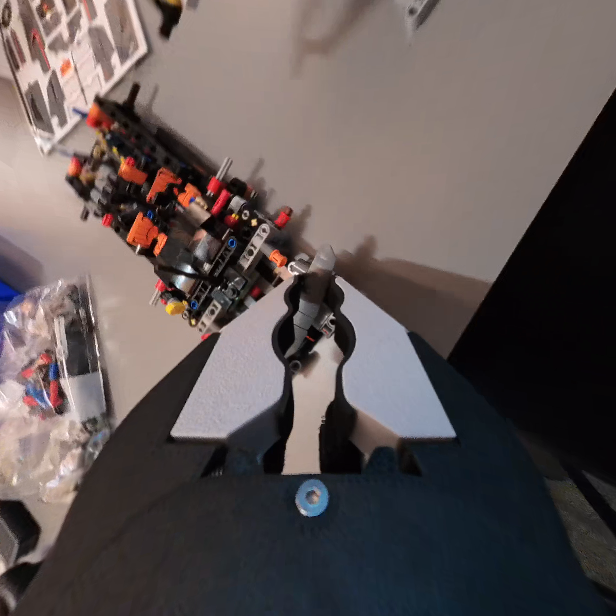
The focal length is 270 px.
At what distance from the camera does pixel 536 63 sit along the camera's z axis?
125 mm

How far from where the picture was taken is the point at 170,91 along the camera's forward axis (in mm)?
208

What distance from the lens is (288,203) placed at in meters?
0.181

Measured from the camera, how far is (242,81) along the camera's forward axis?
0.184 m

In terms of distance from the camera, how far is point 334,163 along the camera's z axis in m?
0.166

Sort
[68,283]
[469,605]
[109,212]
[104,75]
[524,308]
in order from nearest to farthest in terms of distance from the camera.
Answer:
1. [469,605]
2. [524,308]
3. [109,212]
4. [104,75]
5. [68,283]

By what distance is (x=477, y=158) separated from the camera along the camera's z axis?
0.452ft

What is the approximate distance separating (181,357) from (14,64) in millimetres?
328

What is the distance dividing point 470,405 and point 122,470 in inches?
3.19

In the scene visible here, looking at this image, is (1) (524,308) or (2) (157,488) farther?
(1) (524,308)

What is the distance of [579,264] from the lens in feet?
0.417

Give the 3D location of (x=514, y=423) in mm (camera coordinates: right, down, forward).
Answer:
(182, 101, 237)

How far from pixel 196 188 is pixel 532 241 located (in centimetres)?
20.0

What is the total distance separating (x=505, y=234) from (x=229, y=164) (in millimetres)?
166

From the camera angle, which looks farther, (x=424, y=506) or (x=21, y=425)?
(x=21, y=425)

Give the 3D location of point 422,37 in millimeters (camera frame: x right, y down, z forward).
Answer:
(61, -143, 141)

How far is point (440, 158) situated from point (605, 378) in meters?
0.139

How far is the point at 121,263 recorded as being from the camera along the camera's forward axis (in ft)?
0.815

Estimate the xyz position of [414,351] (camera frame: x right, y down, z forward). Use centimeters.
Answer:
(3.4, 1.4, 8.6)

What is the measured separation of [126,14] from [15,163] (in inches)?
7.89

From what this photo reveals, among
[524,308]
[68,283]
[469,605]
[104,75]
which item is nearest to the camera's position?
[469,605]

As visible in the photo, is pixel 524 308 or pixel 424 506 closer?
pixel 424 506

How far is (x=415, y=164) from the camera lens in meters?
0.149
